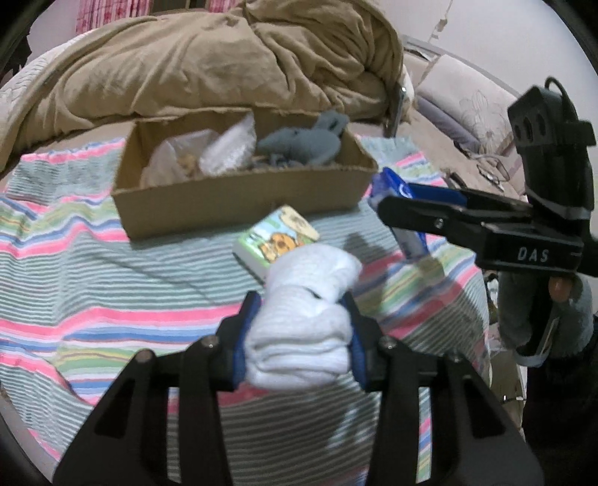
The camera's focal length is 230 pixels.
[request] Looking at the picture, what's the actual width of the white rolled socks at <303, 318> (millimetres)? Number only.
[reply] 39
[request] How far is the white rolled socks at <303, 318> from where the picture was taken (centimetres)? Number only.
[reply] 8.9
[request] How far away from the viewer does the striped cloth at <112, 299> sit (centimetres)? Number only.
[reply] 13.6
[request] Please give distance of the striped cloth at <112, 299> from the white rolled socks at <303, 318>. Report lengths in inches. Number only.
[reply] 6.2
